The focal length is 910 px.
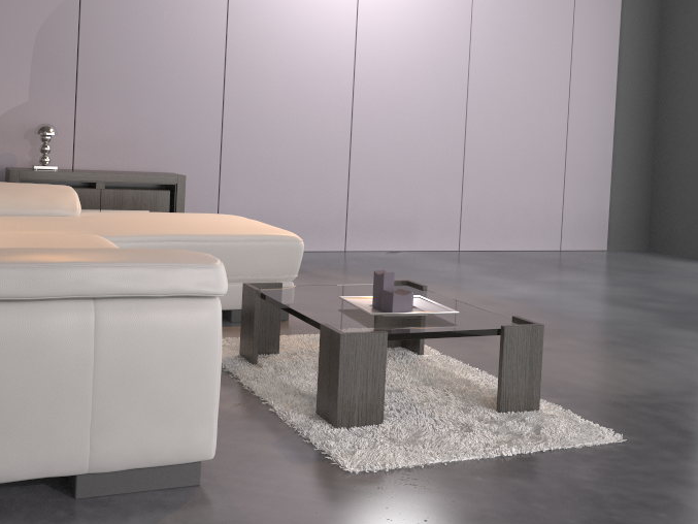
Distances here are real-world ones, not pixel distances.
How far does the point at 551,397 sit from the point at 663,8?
5.85m

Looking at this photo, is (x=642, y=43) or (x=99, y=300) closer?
(x=99, y=300)

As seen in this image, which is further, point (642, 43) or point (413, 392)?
point (642, 43)

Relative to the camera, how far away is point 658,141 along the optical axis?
315 inches

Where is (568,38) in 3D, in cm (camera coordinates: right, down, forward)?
(184, -187, 749)

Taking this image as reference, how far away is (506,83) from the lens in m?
7.30

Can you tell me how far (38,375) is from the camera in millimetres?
1987

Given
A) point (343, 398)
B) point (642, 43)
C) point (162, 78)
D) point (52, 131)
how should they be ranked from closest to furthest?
point (343, 398)
point (52, 131)
point (162, 78)
point (642, 43)

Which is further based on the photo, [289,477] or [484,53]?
[484,53]

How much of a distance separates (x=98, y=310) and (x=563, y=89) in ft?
20.3

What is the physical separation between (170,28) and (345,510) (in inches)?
186

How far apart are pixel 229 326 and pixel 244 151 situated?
270 cm

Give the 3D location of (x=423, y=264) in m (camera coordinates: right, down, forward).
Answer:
(0.52, 0.02, 6.41)

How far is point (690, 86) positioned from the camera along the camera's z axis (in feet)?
25.0

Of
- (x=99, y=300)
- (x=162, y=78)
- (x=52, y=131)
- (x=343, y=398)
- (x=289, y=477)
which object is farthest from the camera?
(x=162, y=78)

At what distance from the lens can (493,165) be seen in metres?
7.35

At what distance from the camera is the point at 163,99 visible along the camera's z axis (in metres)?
6.20

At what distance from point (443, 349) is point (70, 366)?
6.66 ft

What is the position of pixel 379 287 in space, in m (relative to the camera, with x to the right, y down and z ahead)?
(0.10, 0.08, 3.05)

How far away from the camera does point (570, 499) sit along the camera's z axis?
223cm

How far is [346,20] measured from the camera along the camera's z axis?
666cm

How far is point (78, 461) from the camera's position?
206cm

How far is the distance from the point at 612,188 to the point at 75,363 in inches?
261
